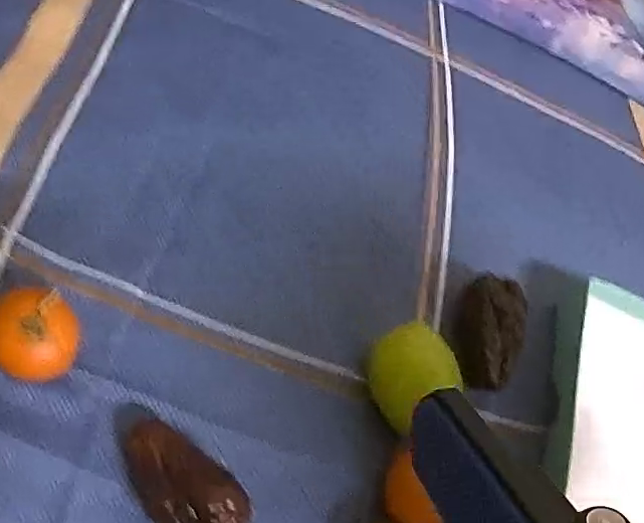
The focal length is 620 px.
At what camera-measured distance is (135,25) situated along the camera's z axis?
1.005ft

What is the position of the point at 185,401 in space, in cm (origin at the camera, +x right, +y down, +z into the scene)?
(-5.2, 5.6, 23.4)

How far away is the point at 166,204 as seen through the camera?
0.877 ft

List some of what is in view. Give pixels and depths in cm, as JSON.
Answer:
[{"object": "tabletop", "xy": [190, 104], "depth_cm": 29.6}]

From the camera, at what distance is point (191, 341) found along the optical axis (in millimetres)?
246

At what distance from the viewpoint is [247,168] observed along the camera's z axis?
29.2 cm

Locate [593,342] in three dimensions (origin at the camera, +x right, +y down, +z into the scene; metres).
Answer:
(0.158, 0.047, 0.328)

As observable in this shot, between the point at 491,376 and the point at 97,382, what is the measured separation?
0.171 meters

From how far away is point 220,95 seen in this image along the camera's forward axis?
0.305 metres

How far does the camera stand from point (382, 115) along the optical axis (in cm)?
34.0

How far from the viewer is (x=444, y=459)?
0.103 metres

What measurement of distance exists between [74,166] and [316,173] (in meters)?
0.118

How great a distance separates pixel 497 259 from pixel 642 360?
0.122 m

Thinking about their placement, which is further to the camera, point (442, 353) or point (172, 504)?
point (442, 353)

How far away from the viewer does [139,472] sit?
20.9cm

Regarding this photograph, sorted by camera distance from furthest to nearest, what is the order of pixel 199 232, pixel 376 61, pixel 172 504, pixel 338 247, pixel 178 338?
pixel 376 61 > pixel 338 247 > pixel 199 232 > pixel 178 338 > pixel 172 504

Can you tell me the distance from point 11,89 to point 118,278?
0.112 meters

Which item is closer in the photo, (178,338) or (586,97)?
(178,338)
